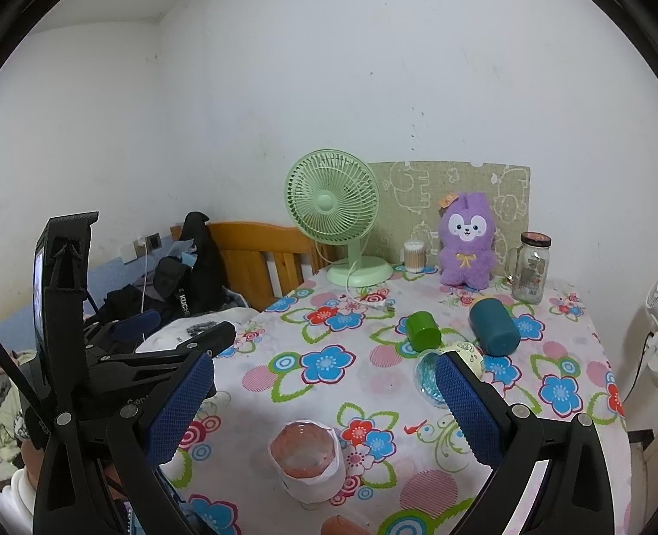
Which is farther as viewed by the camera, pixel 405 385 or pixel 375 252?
pixel 375 252

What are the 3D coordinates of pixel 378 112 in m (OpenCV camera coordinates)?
(0.133, -0.414, 0.620)

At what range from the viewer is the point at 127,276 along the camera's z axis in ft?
3.53

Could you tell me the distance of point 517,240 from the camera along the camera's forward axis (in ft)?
1.81

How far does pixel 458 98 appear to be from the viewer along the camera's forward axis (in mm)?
503

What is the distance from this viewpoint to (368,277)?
2.157 ft

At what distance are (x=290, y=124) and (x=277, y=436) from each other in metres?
0.83

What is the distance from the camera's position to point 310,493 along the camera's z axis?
178 millimetres

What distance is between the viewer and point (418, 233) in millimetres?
694

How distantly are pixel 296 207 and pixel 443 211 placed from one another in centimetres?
37.0

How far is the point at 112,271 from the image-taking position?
99.7 cm

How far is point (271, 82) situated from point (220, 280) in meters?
0.82

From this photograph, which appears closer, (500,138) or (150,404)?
(150,404)

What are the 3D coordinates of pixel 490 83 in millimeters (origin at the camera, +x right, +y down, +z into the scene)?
(390, -449, 444)

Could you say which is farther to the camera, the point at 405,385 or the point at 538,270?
the point at 538,270

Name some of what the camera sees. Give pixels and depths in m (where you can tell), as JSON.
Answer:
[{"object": "pink-and-white cup", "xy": [306, 461]}, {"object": "glass jar", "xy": [531, 270]}, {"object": "table", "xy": [524, 505]}, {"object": "green fan", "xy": [332, 202], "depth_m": 0.544}]

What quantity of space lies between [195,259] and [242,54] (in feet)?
2.73

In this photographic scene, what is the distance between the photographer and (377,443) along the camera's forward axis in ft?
0.83
